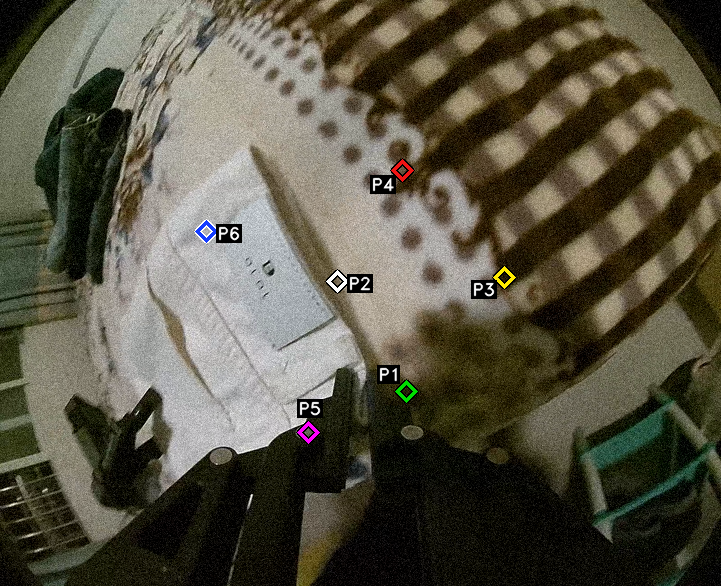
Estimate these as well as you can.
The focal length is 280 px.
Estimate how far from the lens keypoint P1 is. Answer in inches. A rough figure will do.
4 in
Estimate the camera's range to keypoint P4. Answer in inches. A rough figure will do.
4 in
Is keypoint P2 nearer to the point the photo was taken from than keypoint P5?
No
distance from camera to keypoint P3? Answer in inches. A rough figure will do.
4 in
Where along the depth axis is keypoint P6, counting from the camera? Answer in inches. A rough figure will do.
5 in
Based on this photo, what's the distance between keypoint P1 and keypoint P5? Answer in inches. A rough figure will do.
2 in
